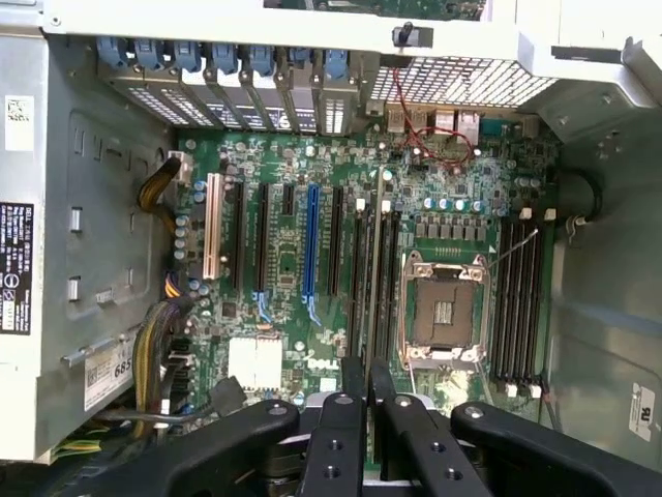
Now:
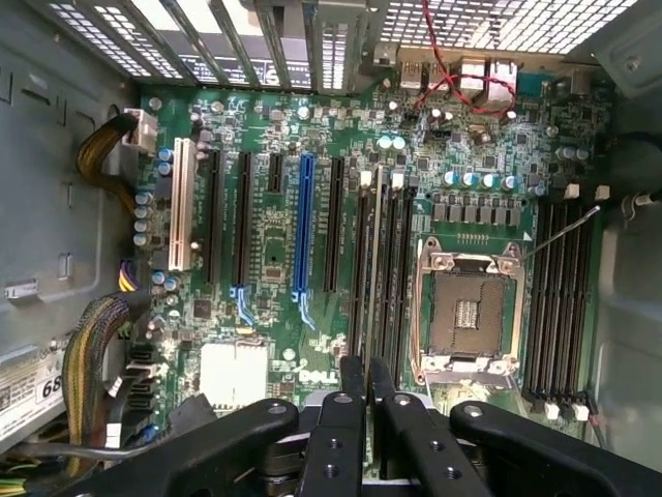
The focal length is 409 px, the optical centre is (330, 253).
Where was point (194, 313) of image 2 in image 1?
[223, 313]
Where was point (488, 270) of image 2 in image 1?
[460, 277]
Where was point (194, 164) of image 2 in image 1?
[223, 193]
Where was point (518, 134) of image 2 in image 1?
[484, 166]
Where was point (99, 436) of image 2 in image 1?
[157, 407]
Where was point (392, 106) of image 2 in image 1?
[381, 146]
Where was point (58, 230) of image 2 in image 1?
[125, 250]
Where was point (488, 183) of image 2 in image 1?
[460, 207]
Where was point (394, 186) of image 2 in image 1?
[383, 210]
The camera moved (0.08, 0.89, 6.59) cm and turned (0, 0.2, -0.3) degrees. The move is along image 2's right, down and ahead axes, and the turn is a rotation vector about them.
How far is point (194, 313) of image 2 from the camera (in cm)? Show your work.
Match in image 1: (223, 313)
Lens distortion: small
With the camera's turn undone = (223, 313) rotated by (0, -0.2, 0.3) degrees = (221, 312)
Shift in x = 221 - 194 = 27 px
Pixels from centre = 221 - 330 = -109 px
Depth = (focal length * move right - pixels from centre * move ahead) / shift = (409 * 0.08 - (-109) * 6.59) / 27 = (32.72 - (-718.31)) / 27 = 751.03 / 27 = 27.8 cm
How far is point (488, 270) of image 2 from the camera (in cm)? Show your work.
Match in image 1: (460, 277)
Lens distortion: small
With the camera's turn undone = (460, 277) rotated by (0, -0.2, 0.3) degrees = (458, 278)
Shift in x = 458 - 488 = -30 px
Pixels from centre = 458 - 330 = 128 px
Depth = (focal length * move right - pixels from centre * move ahead) / shift = (409 * 0.08 - 128 * 6.59) / (-30) = (32.72 - 843.52) / (-30) = -810.8 / (-30) = 27.0 cm
